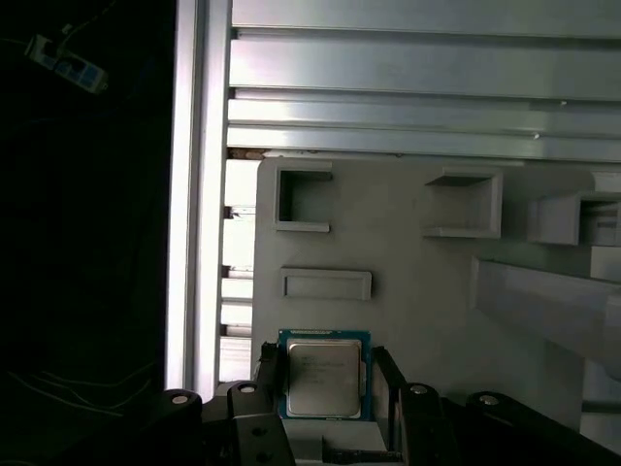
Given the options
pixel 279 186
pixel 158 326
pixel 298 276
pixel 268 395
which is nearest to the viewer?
pixel 268 395

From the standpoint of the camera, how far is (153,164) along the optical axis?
1.104 meters

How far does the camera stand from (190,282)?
261 mm

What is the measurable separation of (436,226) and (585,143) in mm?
114

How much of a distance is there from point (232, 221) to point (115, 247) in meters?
0.996

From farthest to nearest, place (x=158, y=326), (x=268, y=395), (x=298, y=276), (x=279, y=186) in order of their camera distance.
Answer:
1. (x=158, y=326)
2. (x=298, y=276)
3. (x=279, y=186)
4. (x=268, y=395)

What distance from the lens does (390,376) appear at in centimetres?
13.0

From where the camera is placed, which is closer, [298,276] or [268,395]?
[268,395]

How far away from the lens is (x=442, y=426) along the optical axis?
0.091 meters

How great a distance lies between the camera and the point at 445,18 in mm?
250

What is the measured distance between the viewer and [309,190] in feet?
0.820

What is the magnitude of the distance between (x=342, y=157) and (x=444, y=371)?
0.156 metres

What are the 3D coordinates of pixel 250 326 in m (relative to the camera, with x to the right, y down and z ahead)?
(-0.039, 0.059, 0.261)

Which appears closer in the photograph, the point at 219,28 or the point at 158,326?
the point at 219,28

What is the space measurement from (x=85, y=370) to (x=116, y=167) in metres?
0.610

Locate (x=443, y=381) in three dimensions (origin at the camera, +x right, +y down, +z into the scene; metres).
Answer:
(0.088, 0.092, 0.250)

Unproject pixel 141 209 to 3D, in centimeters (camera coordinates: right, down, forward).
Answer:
(-48.5, -9.0, 110.9)

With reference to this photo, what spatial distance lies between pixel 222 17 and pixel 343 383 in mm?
240

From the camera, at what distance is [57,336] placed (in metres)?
1.134

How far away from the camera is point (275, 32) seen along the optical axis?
0.838 feet

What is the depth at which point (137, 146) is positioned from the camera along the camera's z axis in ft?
3.614

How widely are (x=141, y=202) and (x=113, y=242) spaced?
14.4 centimetres
